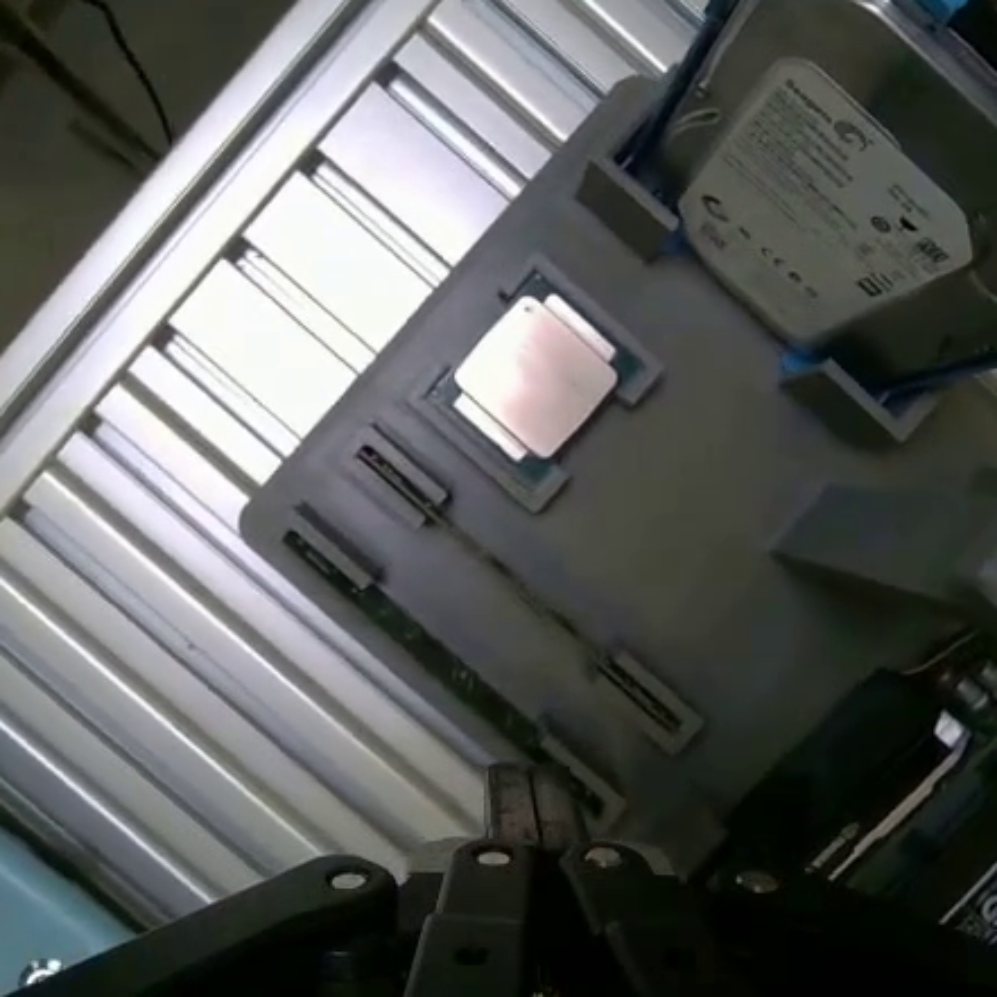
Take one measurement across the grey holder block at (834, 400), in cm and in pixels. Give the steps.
True span: about 4.6 cm
Edge pixels: (780, 381), (917, 429)
Apparent span = sqrt((917 - 780)^2 + (429 - 381)^2) = 145 px
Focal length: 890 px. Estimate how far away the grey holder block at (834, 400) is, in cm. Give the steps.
Distance = focal length * true span / apparent span = 890 * 4.6 / 145 = 28.2 cm
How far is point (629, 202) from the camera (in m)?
0.264
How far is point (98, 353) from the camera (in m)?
0.307
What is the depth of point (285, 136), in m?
0.303
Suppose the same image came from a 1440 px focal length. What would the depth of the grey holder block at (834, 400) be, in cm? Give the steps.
Distance = focal length * true span / apparent span = 1440 * 4.6 / 145 = 45.7 cm
